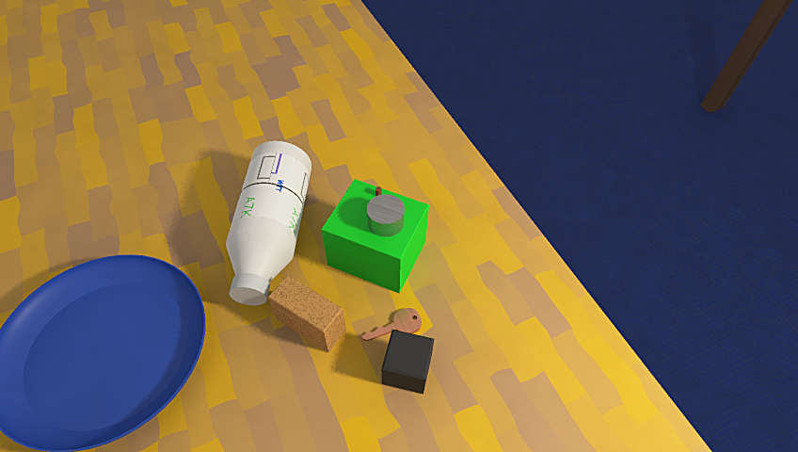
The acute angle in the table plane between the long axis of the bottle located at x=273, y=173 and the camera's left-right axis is 87°.
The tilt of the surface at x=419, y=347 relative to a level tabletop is 0°.
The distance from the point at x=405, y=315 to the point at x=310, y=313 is 3 inches.
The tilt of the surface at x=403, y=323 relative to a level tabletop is 0°.
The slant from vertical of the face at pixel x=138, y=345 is 90°.
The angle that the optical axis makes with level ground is 53°.
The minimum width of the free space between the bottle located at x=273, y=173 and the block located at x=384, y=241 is 1 inch.
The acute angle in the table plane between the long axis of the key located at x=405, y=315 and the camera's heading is 67°.
